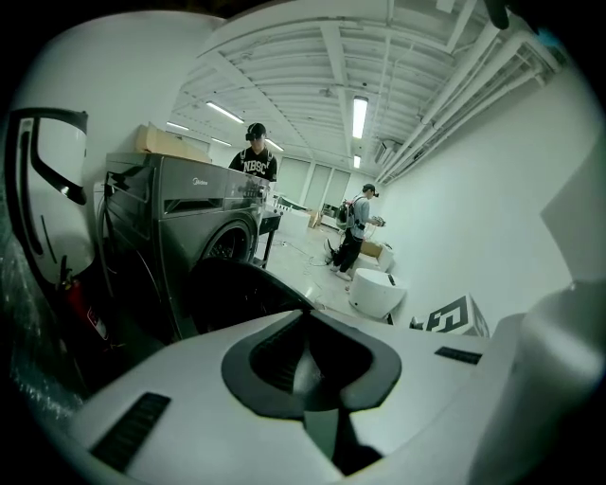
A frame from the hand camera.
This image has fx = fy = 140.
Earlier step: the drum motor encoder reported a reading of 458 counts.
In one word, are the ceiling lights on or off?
On
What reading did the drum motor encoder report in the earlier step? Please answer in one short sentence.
The drum motor encoder reported a reading of 458 counts.
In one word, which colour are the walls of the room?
White
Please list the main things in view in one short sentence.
The view includes a dark front-loading washing machine, two people wearing caps, a red fire extinguisher, a rounded white object, ceiling lights and exposed ceiling pipes.
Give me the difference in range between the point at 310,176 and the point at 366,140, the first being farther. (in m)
2.06
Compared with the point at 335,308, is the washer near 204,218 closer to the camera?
Yes
